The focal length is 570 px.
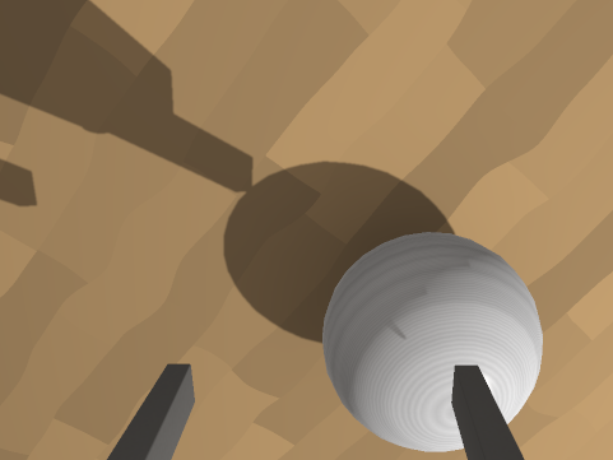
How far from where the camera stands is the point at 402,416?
0.152 metres

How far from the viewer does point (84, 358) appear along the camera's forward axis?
0.219 metres

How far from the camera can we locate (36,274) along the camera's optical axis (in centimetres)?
20.4

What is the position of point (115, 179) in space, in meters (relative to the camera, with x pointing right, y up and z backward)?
(-0.062, 0.016, -0.191)

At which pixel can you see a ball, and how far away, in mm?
(426, 331), 147 mm

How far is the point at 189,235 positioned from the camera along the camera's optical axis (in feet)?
0.656

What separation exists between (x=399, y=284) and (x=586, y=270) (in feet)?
0.324

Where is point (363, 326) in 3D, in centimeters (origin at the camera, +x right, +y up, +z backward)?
(1.6, -2.7, -15.6)

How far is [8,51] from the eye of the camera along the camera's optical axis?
0.175m

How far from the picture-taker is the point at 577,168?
195mm

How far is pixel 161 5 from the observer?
0.171 metres

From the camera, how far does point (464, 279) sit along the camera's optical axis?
0.154 m
